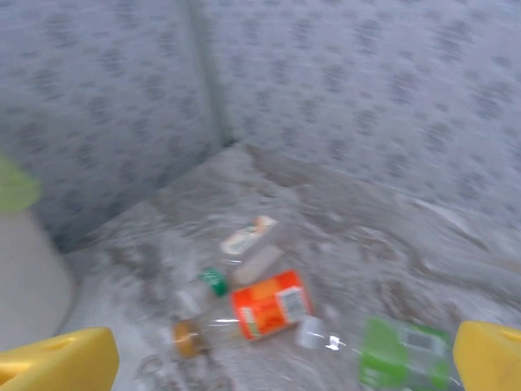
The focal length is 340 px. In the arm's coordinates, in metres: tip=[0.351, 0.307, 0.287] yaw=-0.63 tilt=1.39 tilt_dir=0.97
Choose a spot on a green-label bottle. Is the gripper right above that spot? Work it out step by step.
Green-label bottle: at (404, 356)
Spot straight below the gripper: below the picture
Gap right in the picture ≈ 0.077 m
Gap up in the picture ≈ 0.110 m
Picture right, in the arm's axes = (cos(yaw), sin(yaw)) = (cos(-0.63), sin(-0.63)) = (0.808, -0.589)
Picture up, in the arm's axes = (-sin(yaw), cos(yaw)) = (0.589, 0.808)
Move = gap right × picture right + gap up × picture up = 0.077 × (0.808, -0.589) + 0.110 × (0.589, 0.808) = (0.127, 0.044) m
New position = tip + move = (0.351, 0.307) + (0.127, 0.044) = (0.478, 0.351) m
Length of the move = √(0.127² + 0.044²) = 0.134 m
Lined up (within 0.02 m)? 0.134 ≥ 0.02, so no
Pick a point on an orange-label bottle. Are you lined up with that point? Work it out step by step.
Orange-label bottle: at (271, 305)
Spot straight below the gripper: below the picture
Gap right in the picture ≈ -0.041 m
Gap up in the picture ≈ 0.179 m
Picture right, in the arm's axes = (cos(yaw), sin(yaw)) = (cos(-0.63), sin(-0.63)) = (0.808, -0.589)
Picture up, in the arm's axes = (-sin(yaw), cos(yaw)) = (0.589, 0.808)
Move = gap right × picture right + gap up × picture up = -0.041 × (0.808, -0.589) + 0.179 × (0.589, 0.808) = (0.072, 0.169) m
New position = tip + move = (0.351, 0.307) + (0.072, 0.169) = (0.423, 0.476) m
Length of the move = √(0.072² + 0.169²) = 0.184 m
Lined up (within 0.02 m)? 0.184 ≥ 0.02, so no
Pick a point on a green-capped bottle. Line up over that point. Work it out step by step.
Green-capped bottle: at (212, 281)
Spot straight below the gripper: below the picture
Gap right in the picture ≈ -0.115 m
Gap up in the picture ≈ 0.227 m
Picture right, in the arm's axes = (cos(yaw), sin(yaw)) = (cos(-0.63), sin(-0.63)) = (0.808, -0.589)
Picture up, in the arm's axes = (-sin(yaw), cos(yaw)) = (0.589, 0.808)
Move = gap right × picture right + gap up × picture up = -0.115 × (0.808, -0.589) + 0.227 × (0.589, 0.808) = (0.041, 0.251) m
New position = tip + move = (0.351, 0.307) + (0.041, 0.251) = (0.392, 0.558) m
Length of the move = √(0.041² + 0.251²) = 0.254 m
Already lined up (within 0.02 m)? 0.254 ≥ 0.02, so no
